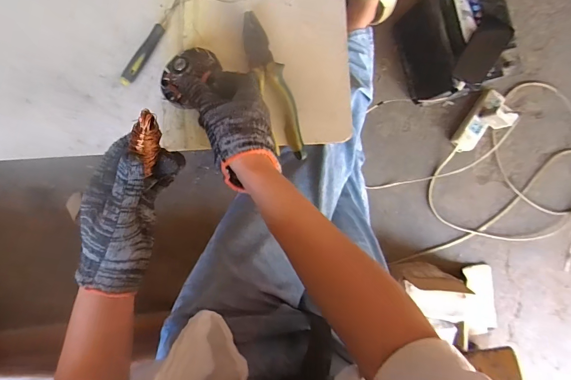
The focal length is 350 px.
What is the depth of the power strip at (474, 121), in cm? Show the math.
Opposite edges: (497, 92), (457, 151)
True size ≈ 18.9 cm
Size in pixels = √((497 - 457)² + (151 - 92)²) = 71 px
Depth = focal length × true size / size in pixels = 350 × 18.9 / 71 = 93.2 cm
